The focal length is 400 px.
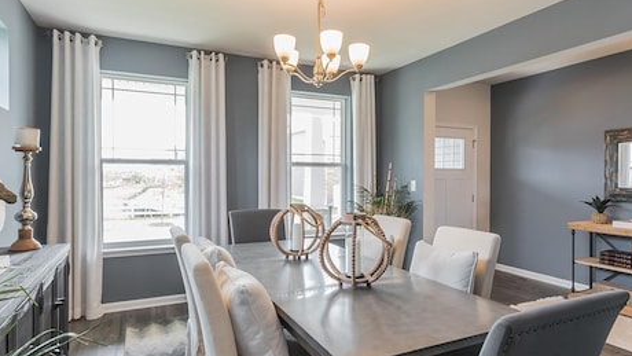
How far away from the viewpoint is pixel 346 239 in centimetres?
211

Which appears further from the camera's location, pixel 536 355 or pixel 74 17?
pixel 74 17

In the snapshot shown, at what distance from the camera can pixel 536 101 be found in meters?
5.03

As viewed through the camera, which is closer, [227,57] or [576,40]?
[576,40]

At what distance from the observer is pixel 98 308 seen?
12.2 ft

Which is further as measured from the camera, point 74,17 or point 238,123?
point 238,123

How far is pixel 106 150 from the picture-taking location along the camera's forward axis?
13.0ft

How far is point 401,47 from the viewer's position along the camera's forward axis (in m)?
4.12

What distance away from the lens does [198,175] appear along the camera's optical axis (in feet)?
13.4

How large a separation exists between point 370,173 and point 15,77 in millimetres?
3651

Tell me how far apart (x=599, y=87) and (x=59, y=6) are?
5.32m

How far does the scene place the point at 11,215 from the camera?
292 cm

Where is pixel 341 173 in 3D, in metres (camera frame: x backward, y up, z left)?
(-5.08, 0.05, -0.33)

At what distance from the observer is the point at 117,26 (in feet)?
11.8

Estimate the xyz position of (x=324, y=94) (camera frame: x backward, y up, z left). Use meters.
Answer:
(-4.91, 1.04, -0.11)

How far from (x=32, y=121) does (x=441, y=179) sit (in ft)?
15.3

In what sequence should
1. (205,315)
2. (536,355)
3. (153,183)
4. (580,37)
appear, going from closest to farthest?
(536,355), (205,315), (580,37), (153,183)

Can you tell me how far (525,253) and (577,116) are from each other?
1.81 metres

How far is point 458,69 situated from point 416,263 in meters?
2.42

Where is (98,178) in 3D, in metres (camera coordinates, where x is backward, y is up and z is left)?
(-3.78, 0.00, 2.06)

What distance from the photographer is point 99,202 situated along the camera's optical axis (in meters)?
3.79

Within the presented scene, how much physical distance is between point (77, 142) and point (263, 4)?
2.13 m

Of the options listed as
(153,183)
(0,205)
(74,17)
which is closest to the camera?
(0,205)
